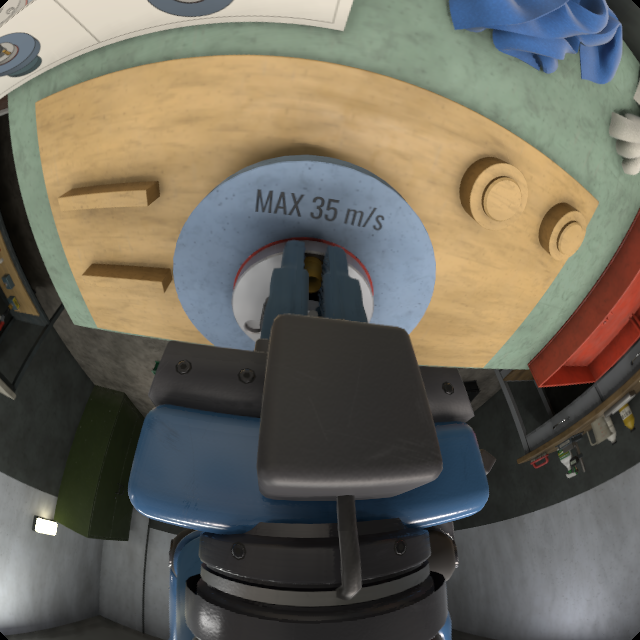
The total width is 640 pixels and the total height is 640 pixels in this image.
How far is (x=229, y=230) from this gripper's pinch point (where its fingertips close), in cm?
5.6

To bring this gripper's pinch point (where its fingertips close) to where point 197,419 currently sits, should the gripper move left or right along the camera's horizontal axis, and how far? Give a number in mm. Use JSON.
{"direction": "left", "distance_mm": 24}

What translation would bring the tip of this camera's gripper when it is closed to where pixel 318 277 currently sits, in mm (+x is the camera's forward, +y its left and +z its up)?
(-10, -4, -10)

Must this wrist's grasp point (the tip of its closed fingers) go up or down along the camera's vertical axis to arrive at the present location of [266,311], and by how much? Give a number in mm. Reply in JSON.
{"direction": "down", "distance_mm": 30}

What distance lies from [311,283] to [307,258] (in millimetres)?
18

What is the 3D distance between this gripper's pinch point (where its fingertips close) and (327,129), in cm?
11.8

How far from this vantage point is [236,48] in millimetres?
125

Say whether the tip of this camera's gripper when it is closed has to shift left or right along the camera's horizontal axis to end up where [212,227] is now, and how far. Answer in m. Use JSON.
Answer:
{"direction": "left", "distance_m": 0.063}

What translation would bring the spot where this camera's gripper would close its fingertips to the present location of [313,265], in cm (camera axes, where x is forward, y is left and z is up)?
(-0.5, -0.1, -0.2)

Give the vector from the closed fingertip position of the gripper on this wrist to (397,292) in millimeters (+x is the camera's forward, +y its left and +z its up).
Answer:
(39, -62, -12)

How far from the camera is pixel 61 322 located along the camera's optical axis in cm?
150.6

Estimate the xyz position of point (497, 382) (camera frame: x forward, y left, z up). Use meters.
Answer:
(2.227, -1.764, -0.621)

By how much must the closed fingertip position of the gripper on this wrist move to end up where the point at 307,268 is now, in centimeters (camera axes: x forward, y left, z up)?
(-0.7, 0.2, -0.4)

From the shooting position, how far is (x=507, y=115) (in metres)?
0.154

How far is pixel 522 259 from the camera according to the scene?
25.7 centimetres

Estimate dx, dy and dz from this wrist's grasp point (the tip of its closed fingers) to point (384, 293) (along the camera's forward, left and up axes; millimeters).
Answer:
(40, -52, -13)

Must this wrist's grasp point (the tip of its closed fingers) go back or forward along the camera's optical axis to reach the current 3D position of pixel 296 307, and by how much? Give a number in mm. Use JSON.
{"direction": "back", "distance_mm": 49}

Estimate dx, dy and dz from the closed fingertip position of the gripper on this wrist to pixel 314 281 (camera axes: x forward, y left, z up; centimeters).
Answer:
(-0.9, -0.2, -1.2)
